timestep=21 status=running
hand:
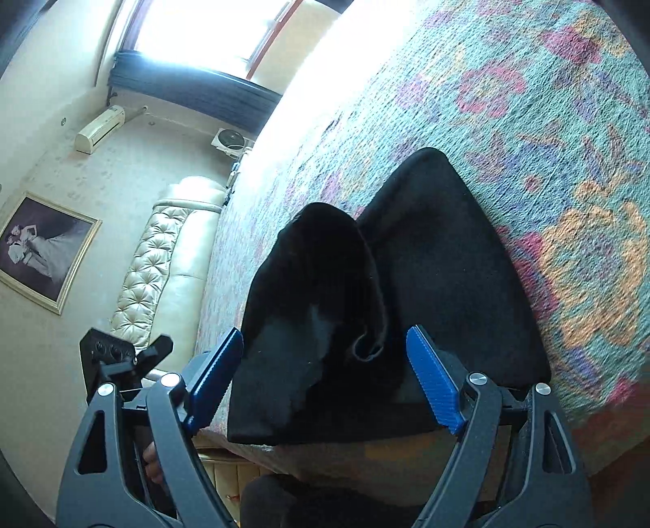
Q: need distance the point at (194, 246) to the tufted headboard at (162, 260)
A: Roughly 0.8 feet in a straight line.
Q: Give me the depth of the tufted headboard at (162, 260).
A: It's roughly 4.7 feet from the lens.
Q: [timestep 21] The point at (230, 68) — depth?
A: Depth: 7.6 feet.
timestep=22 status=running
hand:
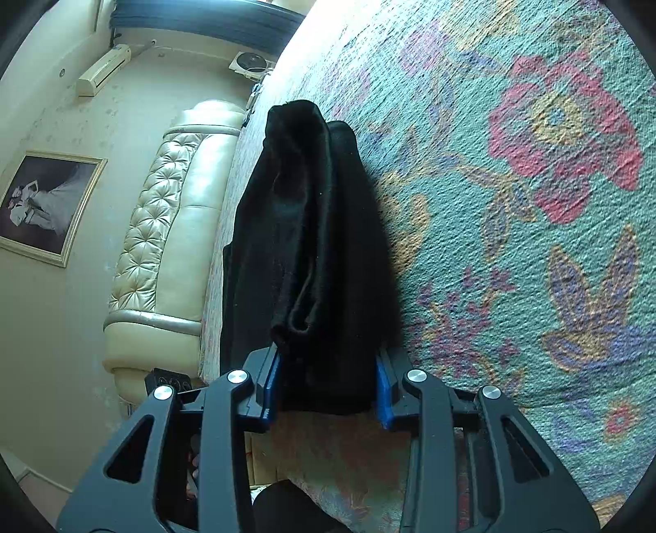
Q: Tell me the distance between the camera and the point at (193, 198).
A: Depth: 4.2 feet.
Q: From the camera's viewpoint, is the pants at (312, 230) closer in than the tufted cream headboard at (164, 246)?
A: Yes
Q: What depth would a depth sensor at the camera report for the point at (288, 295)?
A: 0.4 feet or so.
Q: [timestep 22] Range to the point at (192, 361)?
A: I'd say 3.3 feet.
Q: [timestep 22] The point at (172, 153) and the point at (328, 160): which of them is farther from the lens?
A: The point at (172, 153) sits farther back.
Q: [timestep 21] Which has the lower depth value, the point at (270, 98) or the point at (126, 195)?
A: It's the point at (126, 195).
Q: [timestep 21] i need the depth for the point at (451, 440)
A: Depth: 0.4 feet.
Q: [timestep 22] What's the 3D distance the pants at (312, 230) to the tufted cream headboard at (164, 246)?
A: I get 4.5 feet.
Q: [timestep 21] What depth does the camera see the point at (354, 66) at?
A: Around 1.4 feet.
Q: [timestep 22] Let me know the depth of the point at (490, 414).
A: The camera is 0.2 feet from the point at (490, 414).
